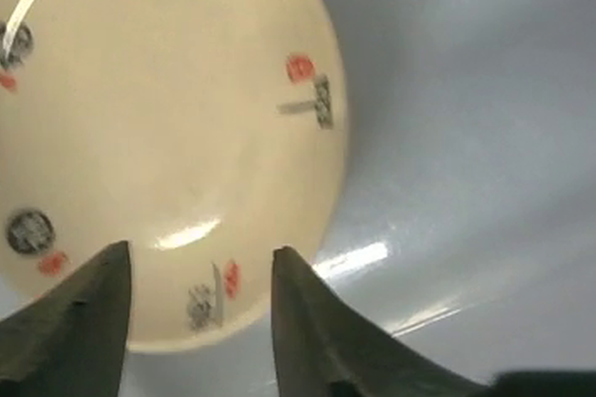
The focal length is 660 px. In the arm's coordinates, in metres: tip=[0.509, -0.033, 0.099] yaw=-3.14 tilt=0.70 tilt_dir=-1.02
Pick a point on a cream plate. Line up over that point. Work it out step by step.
Cream plate: at (132, 73)
Spot straight below the gripper: (282, 191)
Offset right in the image ≈ -0.057 m
Offset up in the image ≈ 0.031 m
Image right, in the arm's axes = (cos(yaw), sin(yaw)) = (cos(-3.14), sin(-3.14)) = (-1.000, -0.002)
Image up, in the arm's axes = (-sin(yaw), cos(yaw)) = (0.002, -1.000)
Move = offset right × image right + offset up × image up = -0.057 × (-1.000, -0.002) + 0.031 × (0.002, -1.000) = (0.057, -0.031) m
Goal = tip + move = (0.509, -0.033) + (0.057, -0.031) = (0.566, -0.064) m
Length of the move = √(0.057² + (-0.031)²) = 0.065 m
Lined up already (within 0.02 m)? 0.065 ≥ 0.02, so no
